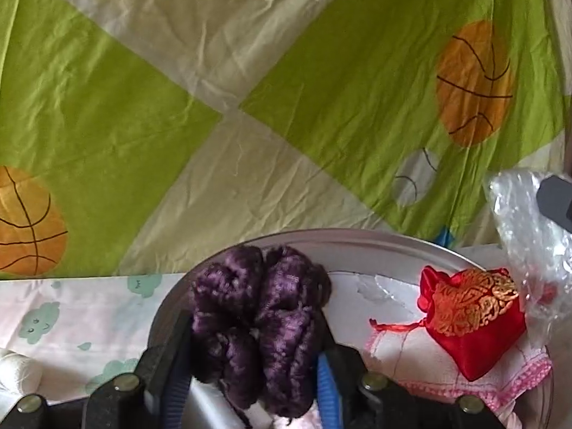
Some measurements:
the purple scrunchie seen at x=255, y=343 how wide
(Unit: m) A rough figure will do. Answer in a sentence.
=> In reality, the purple scrunchie seen at x=255, y=343 is 0.04 metres wide.
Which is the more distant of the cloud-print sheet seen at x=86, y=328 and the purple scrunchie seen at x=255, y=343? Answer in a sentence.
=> Comparing how far the cloud-print sheet seen at x=86, y=328 and the purple scrunchie seen at x=255, y=343 are from the camera, the farther is the cloud-print sheet.
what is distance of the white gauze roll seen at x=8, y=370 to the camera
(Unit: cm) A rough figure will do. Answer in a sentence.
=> Looking through the camera, the white gauze roll seen at x=8, y=370 is about 19 centimetres away.
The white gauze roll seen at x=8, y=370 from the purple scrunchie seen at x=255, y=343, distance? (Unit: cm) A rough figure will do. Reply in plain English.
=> Straight-line distance, the white gauze roll seen at x=8, y=370 to the purple scrunchie seen at x=255, y=343: 23 centimetres.
